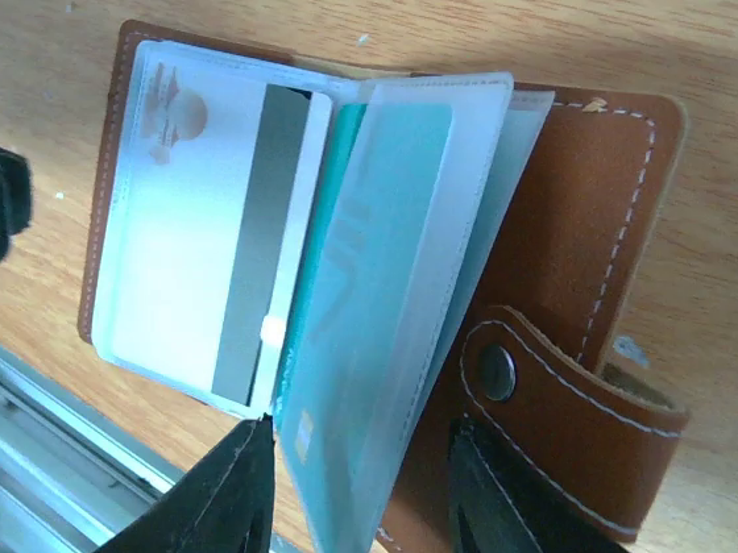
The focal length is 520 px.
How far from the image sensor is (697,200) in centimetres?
10.9

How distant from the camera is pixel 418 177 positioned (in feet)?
0.299

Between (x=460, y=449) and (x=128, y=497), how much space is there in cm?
15.8

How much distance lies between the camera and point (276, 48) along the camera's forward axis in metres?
0.139

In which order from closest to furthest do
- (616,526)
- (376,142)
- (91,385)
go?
(616,526), (376,142), (91,385)

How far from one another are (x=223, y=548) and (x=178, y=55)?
4.83 inches

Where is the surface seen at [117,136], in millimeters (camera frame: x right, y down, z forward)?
(-80, -45, 161)

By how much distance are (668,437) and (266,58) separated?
127 mm

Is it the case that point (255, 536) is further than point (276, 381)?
No

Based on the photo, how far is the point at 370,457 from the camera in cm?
8.9

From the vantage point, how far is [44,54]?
0.169m

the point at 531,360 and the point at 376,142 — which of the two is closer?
the point at 531,360

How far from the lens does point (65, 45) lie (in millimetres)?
165

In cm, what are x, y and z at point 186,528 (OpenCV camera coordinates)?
(-2.1, 2.9, 5.8)

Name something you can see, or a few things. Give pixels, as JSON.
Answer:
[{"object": "raised clear sleeve", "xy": [467, 216]}]

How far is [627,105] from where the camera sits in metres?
0.084

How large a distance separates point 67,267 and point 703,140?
0.617 feet

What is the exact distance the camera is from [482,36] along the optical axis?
120 mm
